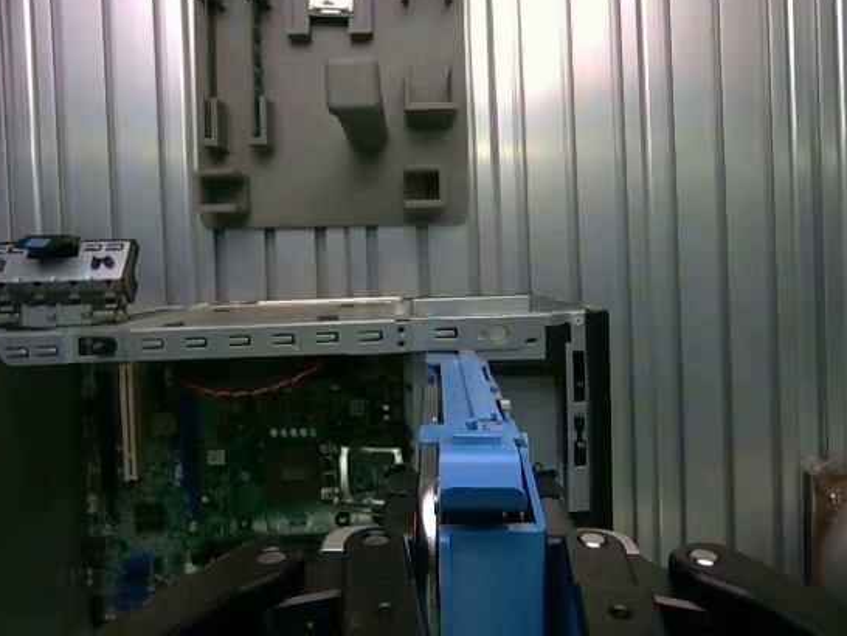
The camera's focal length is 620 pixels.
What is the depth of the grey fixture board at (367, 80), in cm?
46.8
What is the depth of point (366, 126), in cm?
40.3
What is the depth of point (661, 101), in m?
0.482
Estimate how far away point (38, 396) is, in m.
0.400
